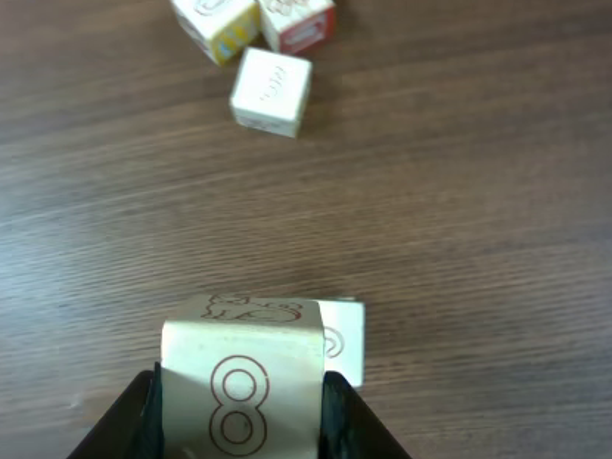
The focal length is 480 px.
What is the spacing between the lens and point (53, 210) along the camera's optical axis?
0.24m

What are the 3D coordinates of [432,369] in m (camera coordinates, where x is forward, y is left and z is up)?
(0.235, -0.058, -0.066)

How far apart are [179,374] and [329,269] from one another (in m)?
0.16

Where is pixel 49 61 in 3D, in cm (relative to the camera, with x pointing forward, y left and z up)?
(25.1, 14.5, 9.5)

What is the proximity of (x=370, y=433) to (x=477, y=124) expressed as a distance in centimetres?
21.1

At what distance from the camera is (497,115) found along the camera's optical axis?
25.1 centimetres

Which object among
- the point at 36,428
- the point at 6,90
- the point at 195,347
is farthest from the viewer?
the point at 6,90

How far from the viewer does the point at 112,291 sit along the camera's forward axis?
23.6 centimetres

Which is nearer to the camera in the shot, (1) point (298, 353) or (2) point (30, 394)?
(1) point (298, 353)

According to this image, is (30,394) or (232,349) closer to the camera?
(232,349)

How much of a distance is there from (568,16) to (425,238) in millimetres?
136

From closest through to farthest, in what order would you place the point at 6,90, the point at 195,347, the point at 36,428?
1. the point at 195,347
2. the point at 36,428
3. the point at 6,90

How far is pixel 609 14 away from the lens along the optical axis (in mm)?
259

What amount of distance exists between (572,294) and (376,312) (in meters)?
0.09

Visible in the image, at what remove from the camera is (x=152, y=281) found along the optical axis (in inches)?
9.33

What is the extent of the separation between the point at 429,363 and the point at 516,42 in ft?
0.55

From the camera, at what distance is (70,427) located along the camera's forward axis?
0.23 metres

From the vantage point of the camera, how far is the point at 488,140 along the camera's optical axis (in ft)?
0.82

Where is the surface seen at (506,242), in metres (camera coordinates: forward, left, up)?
(0.243, -0.095, -0.006)

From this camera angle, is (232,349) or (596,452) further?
(596,452)

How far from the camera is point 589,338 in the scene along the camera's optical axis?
238mm

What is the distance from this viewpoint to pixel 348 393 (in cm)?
8.3

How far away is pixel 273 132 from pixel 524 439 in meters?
0.18
